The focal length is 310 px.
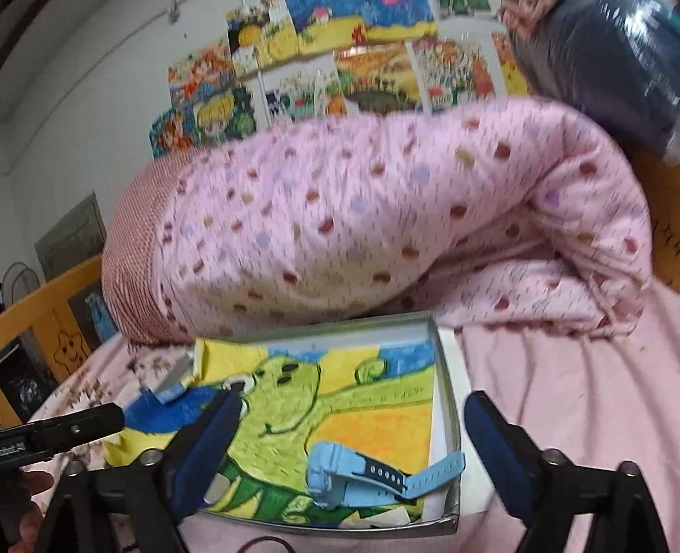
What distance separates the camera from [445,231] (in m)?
0.292

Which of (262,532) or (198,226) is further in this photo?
(198,226)

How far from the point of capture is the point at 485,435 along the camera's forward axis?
0.084 metres

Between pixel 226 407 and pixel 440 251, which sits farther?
pixel 440 251

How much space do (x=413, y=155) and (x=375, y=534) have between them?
1.039 feet

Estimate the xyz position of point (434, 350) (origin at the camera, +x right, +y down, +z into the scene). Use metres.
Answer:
(0.103, 0.080, 0.316)

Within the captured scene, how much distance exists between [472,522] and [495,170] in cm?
29.3

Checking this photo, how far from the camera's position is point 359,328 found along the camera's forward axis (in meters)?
0.366

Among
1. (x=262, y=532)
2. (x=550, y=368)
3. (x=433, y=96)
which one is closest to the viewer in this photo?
(x=262, y=532)

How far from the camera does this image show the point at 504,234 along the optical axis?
0.341m

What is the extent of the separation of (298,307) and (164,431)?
0.233m

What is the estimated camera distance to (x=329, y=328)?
1.231 feet

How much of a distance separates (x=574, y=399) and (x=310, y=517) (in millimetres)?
238

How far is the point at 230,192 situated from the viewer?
426mm

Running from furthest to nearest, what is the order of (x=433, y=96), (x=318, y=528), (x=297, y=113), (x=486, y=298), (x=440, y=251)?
(x=297, y=113) → (x=433, y=96) → (x=486, y=298) → (x=440, y=251) → (x=318, y=528)

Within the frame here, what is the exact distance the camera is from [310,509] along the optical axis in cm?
18.1

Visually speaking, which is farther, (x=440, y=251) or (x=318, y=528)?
(x=440, y=251)

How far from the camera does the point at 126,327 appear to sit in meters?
0.482

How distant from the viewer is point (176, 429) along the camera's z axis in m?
0.297

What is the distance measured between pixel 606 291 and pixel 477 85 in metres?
0.950

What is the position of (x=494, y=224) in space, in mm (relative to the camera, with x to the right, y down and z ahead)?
(189, -69, 340)

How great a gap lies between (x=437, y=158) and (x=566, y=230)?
6.28 inches

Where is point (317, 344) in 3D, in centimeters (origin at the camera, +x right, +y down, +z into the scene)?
(-2.9, 8.6, 38.2)
